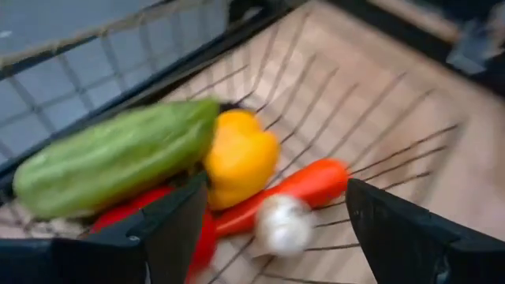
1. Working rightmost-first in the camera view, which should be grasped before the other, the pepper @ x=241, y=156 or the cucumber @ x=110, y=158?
The pepper
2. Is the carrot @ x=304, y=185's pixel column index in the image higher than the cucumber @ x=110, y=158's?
Yes
